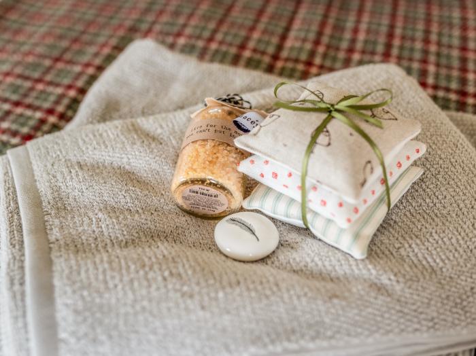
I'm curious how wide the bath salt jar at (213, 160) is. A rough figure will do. 45 millimeters
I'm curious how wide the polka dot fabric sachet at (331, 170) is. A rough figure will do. 95 millimeters
